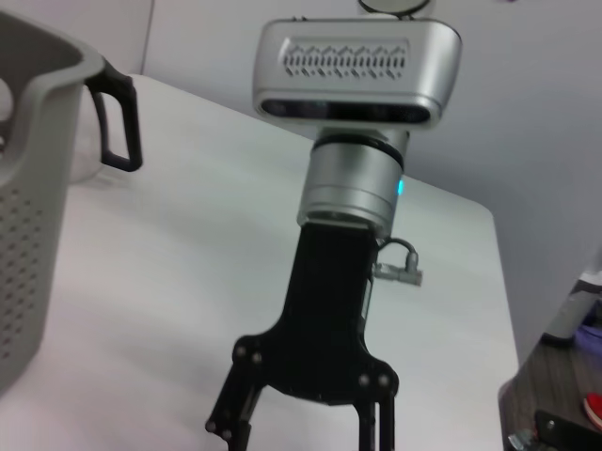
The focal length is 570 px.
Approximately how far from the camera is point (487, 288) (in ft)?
2.047

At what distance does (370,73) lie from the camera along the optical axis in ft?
0.819

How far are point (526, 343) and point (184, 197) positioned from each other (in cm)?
69.3

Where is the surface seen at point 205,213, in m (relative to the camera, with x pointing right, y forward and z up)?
(-0.091, 0.583, 0.016)

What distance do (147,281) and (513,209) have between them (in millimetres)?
638

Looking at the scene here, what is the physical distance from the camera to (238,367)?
29.0cm

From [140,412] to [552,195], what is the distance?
0.735 m

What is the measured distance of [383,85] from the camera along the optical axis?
247mm

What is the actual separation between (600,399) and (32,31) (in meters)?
1.806

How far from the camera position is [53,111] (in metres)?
0.258

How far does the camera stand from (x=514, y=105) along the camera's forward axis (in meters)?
0.831

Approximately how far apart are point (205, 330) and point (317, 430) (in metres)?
0.113

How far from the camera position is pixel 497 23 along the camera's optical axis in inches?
31.16

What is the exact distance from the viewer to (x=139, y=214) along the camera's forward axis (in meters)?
0.544

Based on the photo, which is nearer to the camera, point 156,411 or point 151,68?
point 156,411

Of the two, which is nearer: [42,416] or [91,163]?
[42,416]

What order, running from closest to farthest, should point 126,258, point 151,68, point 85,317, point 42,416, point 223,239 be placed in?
point 42,416 → point 85,317 → point 126,258 → point 223,239 → point 151,68

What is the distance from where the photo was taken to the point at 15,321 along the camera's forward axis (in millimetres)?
309

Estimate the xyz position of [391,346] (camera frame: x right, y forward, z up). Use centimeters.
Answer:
(8.2, 48.4, -9.9)

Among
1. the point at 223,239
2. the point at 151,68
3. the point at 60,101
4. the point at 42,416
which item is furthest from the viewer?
the point at 151,68

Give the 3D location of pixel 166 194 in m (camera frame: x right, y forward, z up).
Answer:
(-0.132, 0.594, 0.036)

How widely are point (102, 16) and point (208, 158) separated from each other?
243 millimetres

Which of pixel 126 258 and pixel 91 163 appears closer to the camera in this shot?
pixel 126 258
